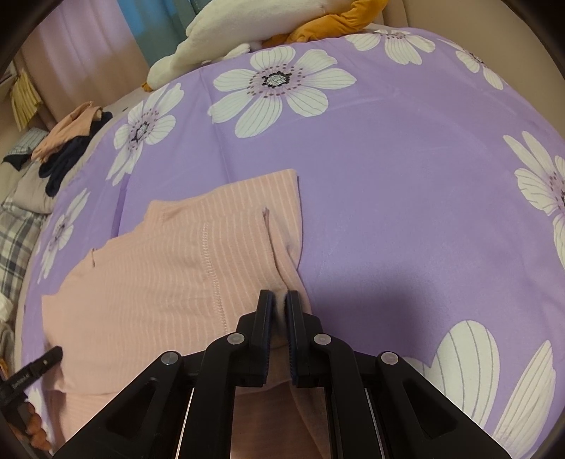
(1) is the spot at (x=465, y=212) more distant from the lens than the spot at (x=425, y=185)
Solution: nope
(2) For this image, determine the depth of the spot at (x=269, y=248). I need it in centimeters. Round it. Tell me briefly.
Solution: Depth: 12 centimeters.
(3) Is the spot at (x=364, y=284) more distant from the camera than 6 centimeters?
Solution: yep
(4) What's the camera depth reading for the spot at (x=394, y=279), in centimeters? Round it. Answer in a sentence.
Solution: It's about 11 centimeters away.
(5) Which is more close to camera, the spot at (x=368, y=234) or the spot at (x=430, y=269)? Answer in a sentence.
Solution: The spot at (x=430, y=269) is the nearer one.
